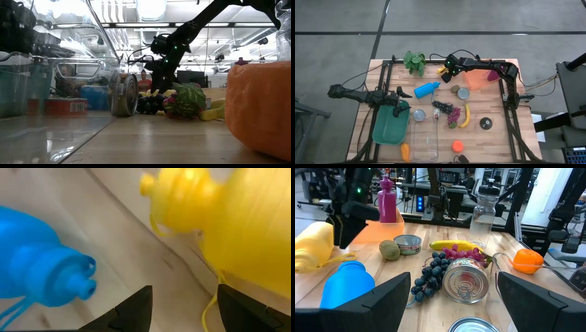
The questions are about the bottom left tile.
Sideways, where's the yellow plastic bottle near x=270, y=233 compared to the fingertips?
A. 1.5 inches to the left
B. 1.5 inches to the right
B
